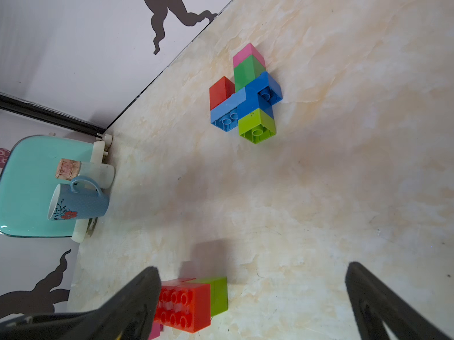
Considering only the image's vertical axis, the way the red studded plastic brick @ (182, 313) lies from the pink brick @ (249, 51) is down.
Horizontal side of the red studded plastic brick @ (182, 313) where the fingertips appear: right
